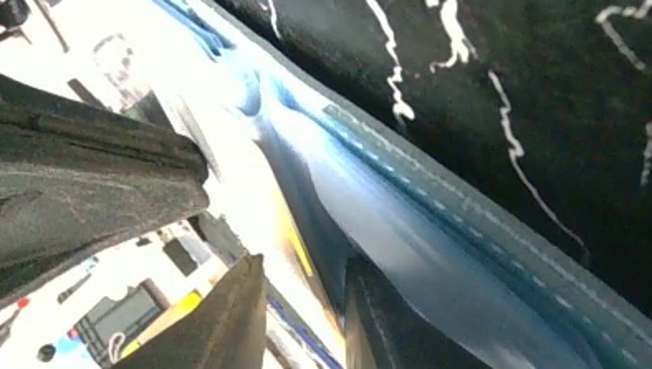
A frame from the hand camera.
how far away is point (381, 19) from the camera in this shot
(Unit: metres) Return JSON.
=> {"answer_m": 0.077}
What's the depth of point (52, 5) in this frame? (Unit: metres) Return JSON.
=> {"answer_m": 0.334}
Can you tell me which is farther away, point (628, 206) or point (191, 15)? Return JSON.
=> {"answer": "point (191, 15)"}
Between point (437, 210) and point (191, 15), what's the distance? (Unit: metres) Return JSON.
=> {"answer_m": 0.064}
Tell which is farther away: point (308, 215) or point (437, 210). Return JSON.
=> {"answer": "point (308, 215)"}
